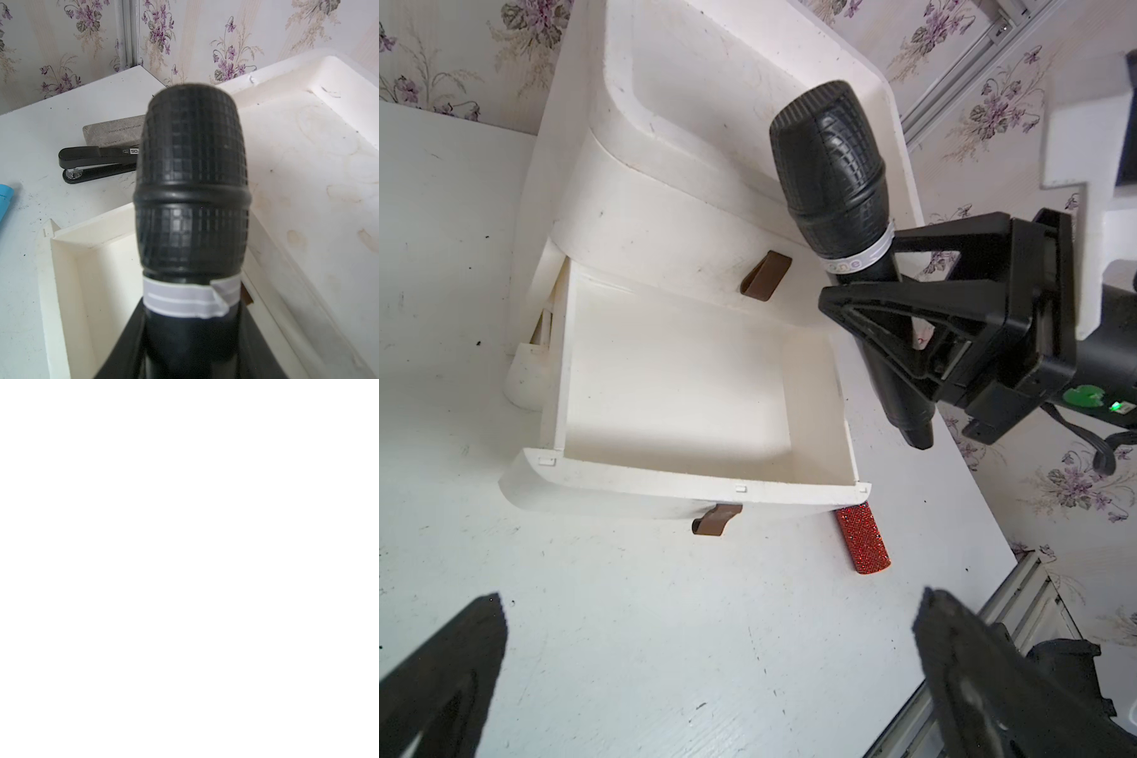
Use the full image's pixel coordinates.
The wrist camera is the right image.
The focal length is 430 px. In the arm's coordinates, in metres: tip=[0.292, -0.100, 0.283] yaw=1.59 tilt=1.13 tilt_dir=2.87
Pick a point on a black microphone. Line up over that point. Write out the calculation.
Black microphone: at (834, 177)
Spot straight below the gripper: (510, 651)
Error right in the image ≈ 0.046 m
Error up in the image ≈ 0.155 m
Image right, in the arm's axes = (cos(yaw), sin(yaw)) = (cos(1.59), sin(1.59)) = (-0.019, 1.000)
Image up, in the arm's axes = (-sin(yaw), cos(yaw)) = (-1.000, -0.019)
Move = error right * image right + error up * image up = 0.046 * (-0.019, 1.000) + 0.155 * (-1.000, -0.019) = (-0.156, 0.043) m
New position = tip + move = (0.292, -0.100) + (-0.156, 0.043) = (0.136, -0.057) m
Length of the move = sqrt((-0.156)^2 + 0.043^2) = 0.162 m
Already lined up (within 0.02 m)? 0.162 >= 0.02, so no
